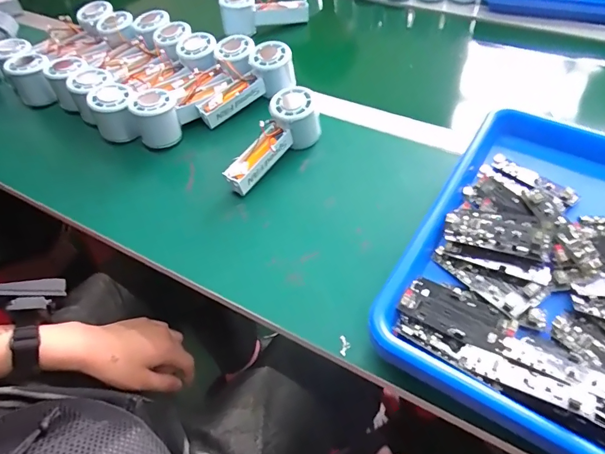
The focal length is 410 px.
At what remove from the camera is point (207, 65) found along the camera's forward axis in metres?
0.591

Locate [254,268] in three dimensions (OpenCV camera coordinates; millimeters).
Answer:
(-61, 53, 530)

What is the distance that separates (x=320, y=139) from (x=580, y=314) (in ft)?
1.129

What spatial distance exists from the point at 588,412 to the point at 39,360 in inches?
19.46

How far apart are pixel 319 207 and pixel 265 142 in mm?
101

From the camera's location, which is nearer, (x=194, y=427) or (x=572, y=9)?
(x=194, y=427)

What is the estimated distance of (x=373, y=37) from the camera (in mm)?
864

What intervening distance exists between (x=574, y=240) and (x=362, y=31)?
0.640m

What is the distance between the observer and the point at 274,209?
1.658ft

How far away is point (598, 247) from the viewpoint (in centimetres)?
36.6

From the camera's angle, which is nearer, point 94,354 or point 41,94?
point 94,354

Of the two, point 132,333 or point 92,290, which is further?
point 92,290

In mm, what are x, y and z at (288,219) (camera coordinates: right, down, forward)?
(-16, -9, 508)

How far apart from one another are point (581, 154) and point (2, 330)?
0.654 metres

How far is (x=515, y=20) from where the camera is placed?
71.5 cm

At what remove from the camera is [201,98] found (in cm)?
56.7

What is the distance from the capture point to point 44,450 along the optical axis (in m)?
0.319

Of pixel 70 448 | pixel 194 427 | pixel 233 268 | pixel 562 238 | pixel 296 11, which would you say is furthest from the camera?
pixel 296 11

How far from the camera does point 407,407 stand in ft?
3.392

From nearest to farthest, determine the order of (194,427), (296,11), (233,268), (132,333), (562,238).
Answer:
1. (562,238)
2. (194,427)
3. (132,333)
4. (233,268)
5. (296,11)

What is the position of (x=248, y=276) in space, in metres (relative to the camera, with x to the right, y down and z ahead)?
(-0.069, 0.064, 0.538)

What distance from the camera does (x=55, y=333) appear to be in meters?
0.464

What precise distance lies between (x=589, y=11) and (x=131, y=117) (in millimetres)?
727
